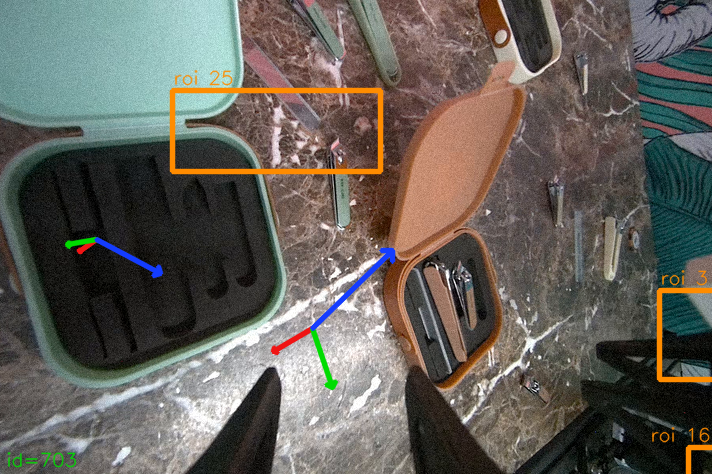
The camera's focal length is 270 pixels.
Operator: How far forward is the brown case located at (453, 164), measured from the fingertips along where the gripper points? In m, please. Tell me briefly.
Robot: 0.114 m in the pointing direction.
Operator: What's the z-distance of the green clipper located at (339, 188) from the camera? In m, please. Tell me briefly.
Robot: 0.189 m, roughly.
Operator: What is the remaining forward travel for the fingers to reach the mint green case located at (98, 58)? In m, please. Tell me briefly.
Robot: That'd be 0.070 m.
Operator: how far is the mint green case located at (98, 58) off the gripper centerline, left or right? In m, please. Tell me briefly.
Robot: Probably 0.103 m to the left.
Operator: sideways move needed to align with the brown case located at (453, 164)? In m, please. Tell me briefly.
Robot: Something like 0.075 m to the right.
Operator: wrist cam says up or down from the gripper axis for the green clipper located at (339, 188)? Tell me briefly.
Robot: The answer is up.
